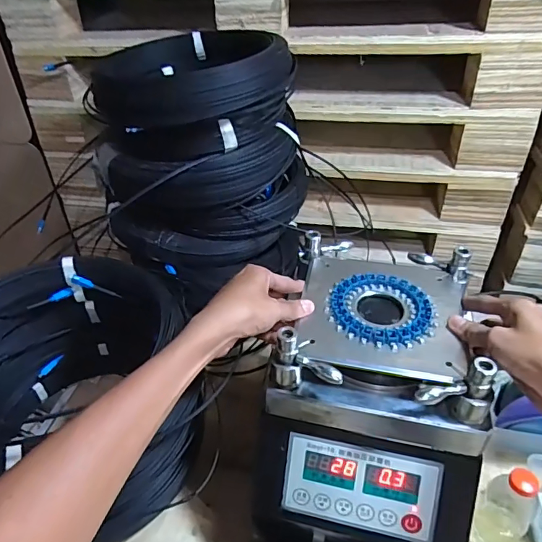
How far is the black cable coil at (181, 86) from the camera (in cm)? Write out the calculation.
Edge pixels: (93, 96), (293, 57)
Physical size: about 32.4 cm
Apparent size = sqrt((293 - 93)^2 + (96 - 57)^2) = 204 px
Focal length: about 450 px
Depth = focal length * physical size / apparent size = 450 * 32.4 / 204 = 71.5 cm
